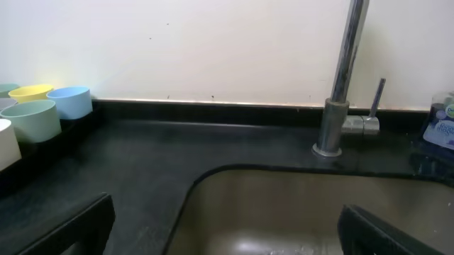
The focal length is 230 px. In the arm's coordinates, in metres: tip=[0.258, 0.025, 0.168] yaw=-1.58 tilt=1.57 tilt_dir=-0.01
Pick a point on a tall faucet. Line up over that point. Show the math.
Tall faucet: pixel (340, 85)
Going straight down, the gripper lands: below the image
Offset right in the image: about 0.168 m
Offset up in the image: about 0.277 m
Image right, in the arm's axes = (cos(yaw), sin(yaw)) = (cos(-1.58), sin(-1.58)) = (-0.009, -1.000)
Image up, in the arm's axes = (-sin(yaw), cos(yaw)) = (1.000, -0.009)
Move = offset right * image right + offset up * image up = 0.168 * (-0.009, -1.000) + 0.277 * (1.000, -0.009) = (0.275, -0.170) m
New position = tip + move = (0.258, 0.025) + (0.275, -0.170) = (0.533, -0.145) m
Length of the move = sqrt(0.275^2 + (-0.170)^2) = 0.323 m
Lined up before the move (within 0.02 m)? 0.323 >= 0.02, so no
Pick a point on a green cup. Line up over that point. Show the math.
Green cup: pixel (32, 120)
Going straight down, the gripper lands: below the image
Offset right in the image: about -0.323 m
Offset up in the image: about 0.264 m
Image right, in the arm's axes = (cos(yaw), sin(yaw)) = (cos(-1.58), sin(-1.58)) = (-0.009, -1.000)
Image up, in the arm's axes = (-sin(yaw), cos(yaw)) = (1.000, -0.009)
Move = offset right * image right + offset up * image up = -0.323 * (-0.009, -1.000) + 0.264 * (1.000, -0.009) = (0.267, 0.321) m
New position = tip + move = (0.258, 0.025) + (0.267, 0.321) = (0.525, 0.346) m
Length of the move = sqrt(0.267^2 + 0.321^2) = 0.418 m
Lined up before the move (within 0.02 m)? 0.418 >= 0.02, so no
